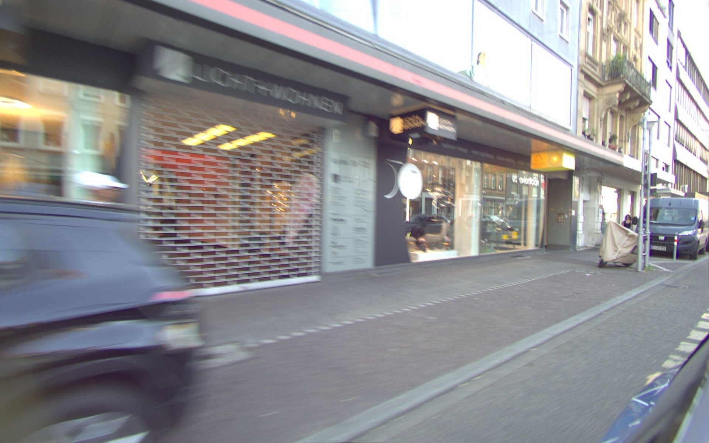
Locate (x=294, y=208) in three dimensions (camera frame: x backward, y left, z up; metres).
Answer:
(-7.17, 1.09, 0.17)

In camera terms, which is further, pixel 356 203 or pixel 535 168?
pixel 535 168

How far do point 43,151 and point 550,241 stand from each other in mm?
19719

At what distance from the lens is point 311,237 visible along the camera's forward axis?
757cm

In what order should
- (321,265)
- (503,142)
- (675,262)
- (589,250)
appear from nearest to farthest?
(321,265) → (503,142) → (675,262) → (589,250)

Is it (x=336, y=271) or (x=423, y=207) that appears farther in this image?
(x=423, y=207)

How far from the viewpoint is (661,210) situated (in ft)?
52.9

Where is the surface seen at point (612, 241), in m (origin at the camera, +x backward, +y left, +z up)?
(-10.80, -7.74, -0.70)

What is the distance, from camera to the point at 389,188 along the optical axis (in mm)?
8530

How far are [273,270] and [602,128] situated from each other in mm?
18161

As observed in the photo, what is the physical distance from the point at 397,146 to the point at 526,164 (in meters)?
6.56

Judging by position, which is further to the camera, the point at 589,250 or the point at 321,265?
the point at 589,250

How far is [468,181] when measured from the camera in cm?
1134

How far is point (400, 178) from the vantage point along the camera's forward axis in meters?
8.82

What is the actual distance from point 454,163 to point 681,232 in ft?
30.8

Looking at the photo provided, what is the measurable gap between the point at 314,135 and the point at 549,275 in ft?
21.3

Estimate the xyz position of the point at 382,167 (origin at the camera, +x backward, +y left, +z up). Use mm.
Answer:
(-8351, -735, 1105)

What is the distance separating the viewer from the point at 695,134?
3732 centimetres

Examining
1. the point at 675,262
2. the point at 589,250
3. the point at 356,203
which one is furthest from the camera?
the point at 589,250

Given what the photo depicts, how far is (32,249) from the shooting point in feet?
5.26

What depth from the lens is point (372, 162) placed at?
8.15 meters

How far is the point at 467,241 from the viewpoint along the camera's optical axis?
11378 millimetres

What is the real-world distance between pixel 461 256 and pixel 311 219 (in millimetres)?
5115
